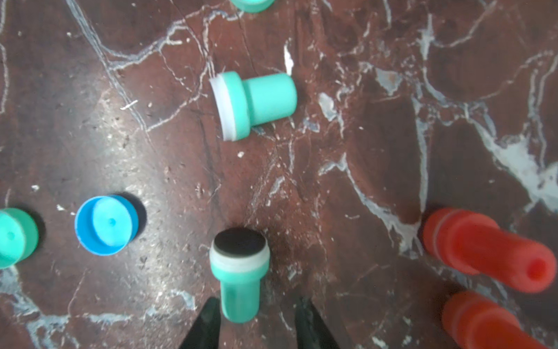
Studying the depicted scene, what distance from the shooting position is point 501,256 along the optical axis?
3.89 inches

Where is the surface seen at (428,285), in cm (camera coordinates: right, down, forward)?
(7.7, 5.4, 13.1)

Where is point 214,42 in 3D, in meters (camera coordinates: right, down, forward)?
(-0.031, -0.059, 0.111)

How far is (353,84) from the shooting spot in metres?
0.119

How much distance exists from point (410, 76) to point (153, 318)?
173mm

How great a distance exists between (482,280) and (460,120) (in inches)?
3.10

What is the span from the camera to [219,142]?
0.114 metres

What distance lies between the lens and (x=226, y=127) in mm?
91

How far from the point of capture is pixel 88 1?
0.103 meters

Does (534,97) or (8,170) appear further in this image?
(534,97)

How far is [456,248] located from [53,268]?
0.194 meters

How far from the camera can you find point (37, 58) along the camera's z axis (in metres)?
0.102

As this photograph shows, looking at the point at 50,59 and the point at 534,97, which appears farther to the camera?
the point at 534,97

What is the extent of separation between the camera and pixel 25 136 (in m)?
0.104

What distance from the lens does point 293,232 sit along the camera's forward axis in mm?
121

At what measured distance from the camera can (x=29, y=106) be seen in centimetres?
10.3

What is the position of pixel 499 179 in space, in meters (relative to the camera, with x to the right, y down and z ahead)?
(0.110, 0.002, 0.130)

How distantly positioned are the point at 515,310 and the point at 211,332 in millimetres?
159

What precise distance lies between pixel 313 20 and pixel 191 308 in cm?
14.8
